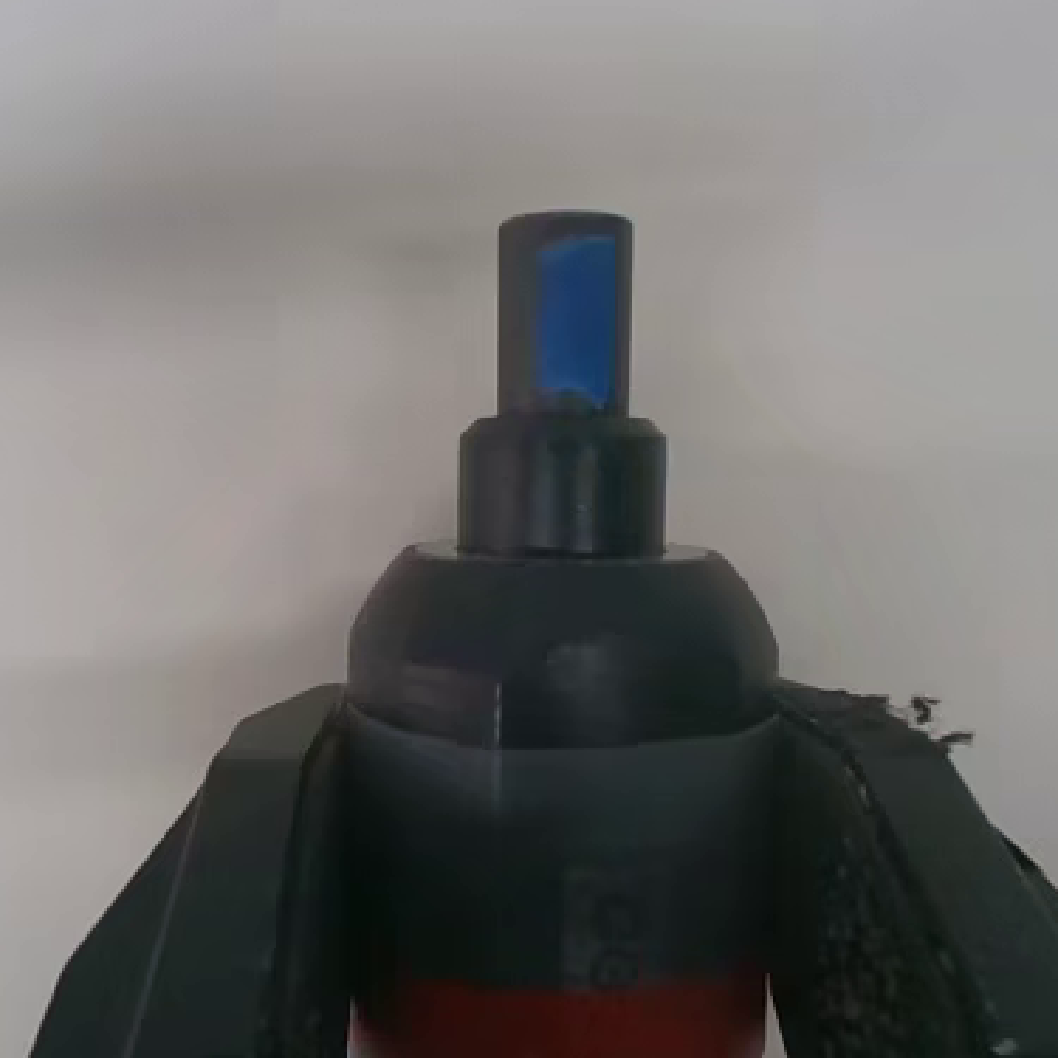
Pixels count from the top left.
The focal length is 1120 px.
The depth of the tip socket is 8 cm.
